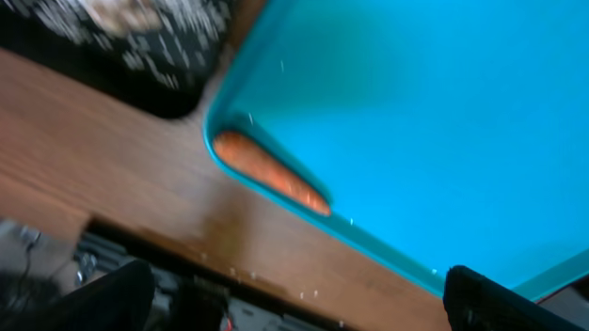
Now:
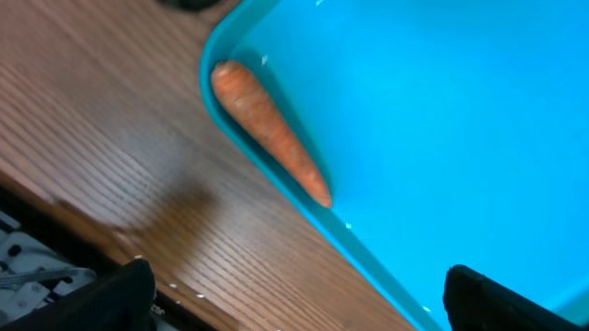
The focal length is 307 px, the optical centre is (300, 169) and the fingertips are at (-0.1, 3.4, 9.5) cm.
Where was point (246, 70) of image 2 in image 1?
[235, 137]
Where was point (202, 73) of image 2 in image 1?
[207, 146]
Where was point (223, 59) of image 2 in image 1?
[218, 133]
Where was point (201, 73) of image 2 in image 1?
[207, 146]
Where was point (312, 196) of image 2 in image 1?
[313, 210]
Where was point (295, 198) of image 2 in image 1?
[300, 213]
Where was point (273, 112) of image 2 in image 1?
[265, 160]
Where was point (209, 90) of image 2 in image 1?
[215, 153]
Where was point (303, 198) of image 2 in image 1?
[307, 211]
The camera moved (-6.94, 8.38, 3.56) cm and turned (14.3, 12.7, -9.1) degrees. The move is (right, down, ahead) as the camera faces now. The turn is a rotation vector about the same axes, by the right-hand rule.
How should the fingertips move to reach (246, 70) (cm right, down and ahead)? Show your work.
In image 1: (235, 137)
Lens distortion: small
With the camera's turn undone = (235, 137) rotated by (-14.3, -12.7, 9.1) degrees = (159, 198)
Shift in y = 198 - 70 = 128 px
Pixels from centre = 198 - 169 = 29 px
Depth = (focal length * move down - pixels from centre * move ahead) / shift = (307 * 8.38 - 29 * 3.56) / 128 = (2572.66 - 103.24) / 128 = 2469.42 / 128 = 19.3 cm
Right of the camera = (x - centre x) * depth / focal length = (246 - 300) * 19.3 / 307 = -3.4 cm
Down from the camera = (y - centre y) * depth / focal length = (70 - 169) * 19.3 / 307 = -6.2 cm
From the fingertips = (right, down, depth) - fingertips = (-3.4, -6.2, 19.3) - (-0.1, 3.4, 9.5) = (-3.3, -9.6, 9.8) cm
Would the fingertips close on that exact spot? no
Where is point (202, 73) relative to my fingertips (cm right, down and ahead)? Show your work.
In image 1: (207, 146)
Lens distortion: small
With the camera's turn undone = (207, 146) rotated by (-14.3, -12.7, 9.1) degrees = (124, 203)
Shift in y = 203 - 73 = 130 px
Pixels from centre = 203 - 169 = 34 px
Depth = (focal length * move down - pixels from centre * move ahead) / shift = (307 * 8.38 - 34 * 3.56) / 130 = (2572.66 - 121.04) / 130 = 2451.62 / 130 = 18.9 cm
Right of the camera = (x - centre x) * depth / focal length = (202 - 300) * 18.9 / 307 = -6.0 cm
Down from the camera = (y - centre y) * depth / focal length = (73 - 169) * 18.9 / 307 = -5.9 cm
From the fingertips = (right, down, depth) - fingertips = (-6.0, -5.9, 18.9) - (-0.1, 3.4, 9.5) = (-5.9, -9.3, 9.4) cm
Would the fingertips close on that exact spot? no
